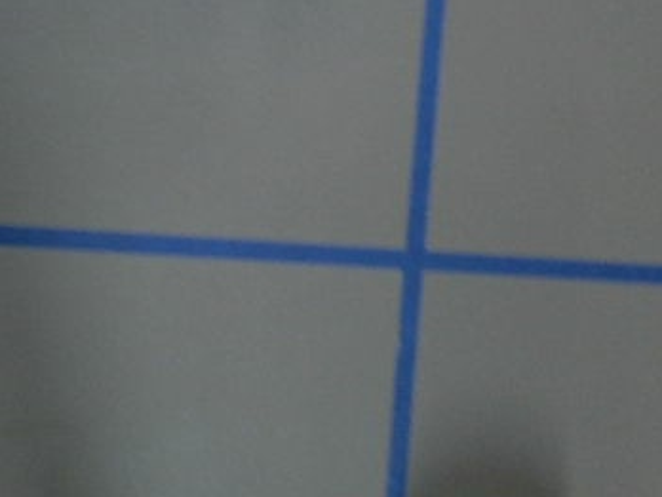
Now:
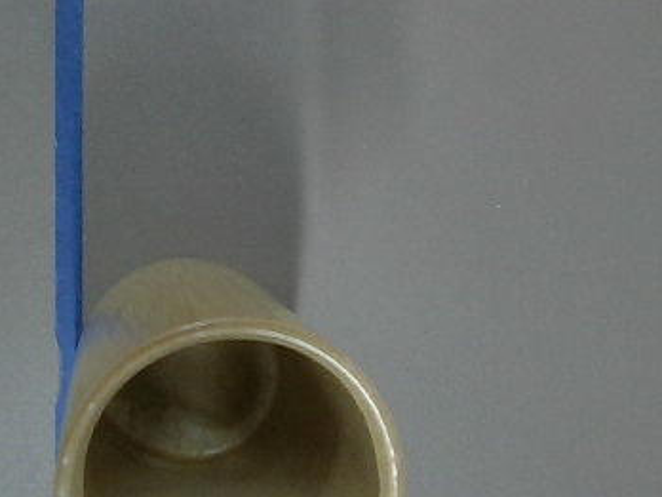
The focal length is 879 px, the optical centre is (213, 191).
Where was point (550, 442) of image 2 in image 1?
out of view
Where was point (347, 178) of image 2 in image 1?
out of view
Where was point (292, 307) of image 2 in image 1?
out of view
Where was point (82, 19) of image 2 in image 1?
[414, 391]
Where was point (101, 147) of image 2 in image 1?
[422, 487]
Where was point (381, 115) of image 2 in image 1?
[630, 469]
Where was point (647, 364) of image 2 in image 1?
out of view
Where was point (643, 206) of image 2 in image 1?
out of view
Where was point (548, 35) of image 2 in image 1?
out of view
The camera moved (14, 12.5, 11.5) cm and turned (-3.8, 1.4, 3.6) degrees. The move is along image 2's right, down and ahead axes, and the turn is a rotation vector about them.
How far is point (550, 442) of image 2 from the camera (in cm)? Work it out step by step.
Same point in image 1: out of view, so can't triangulate
Estimated depth ~ 34.9 cm
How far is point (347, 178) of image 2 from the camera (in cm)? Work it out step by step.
Same point in image 1: out of view, so can't triangulate
Estimated depth ~ 33.5 cm
